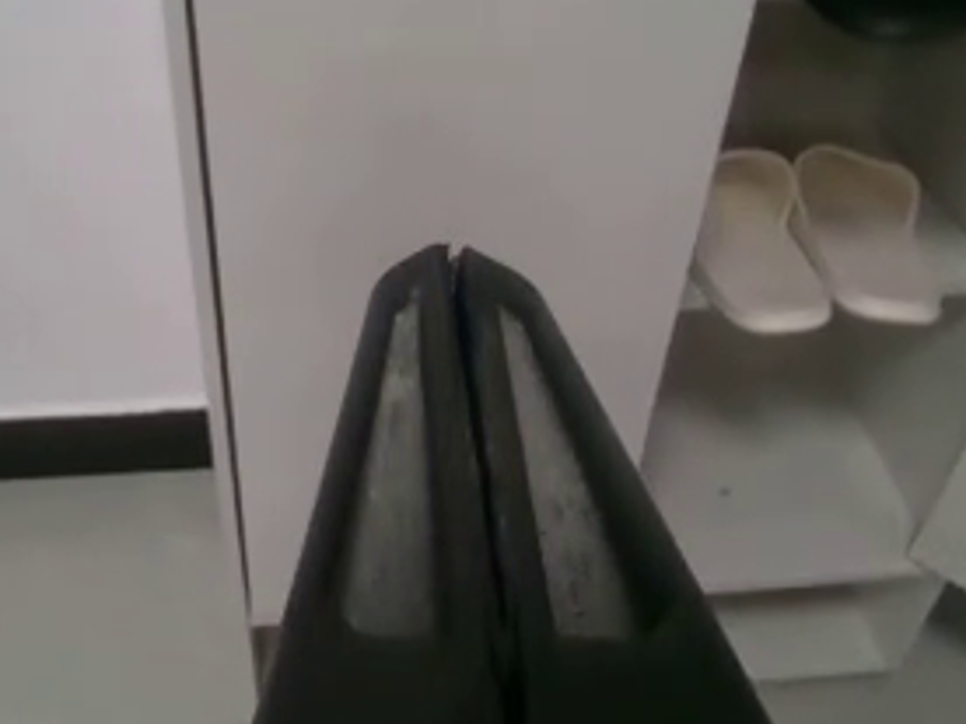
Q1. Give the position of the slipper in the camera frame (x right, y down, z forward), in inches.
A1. (12.8, -3.8, 29.5)

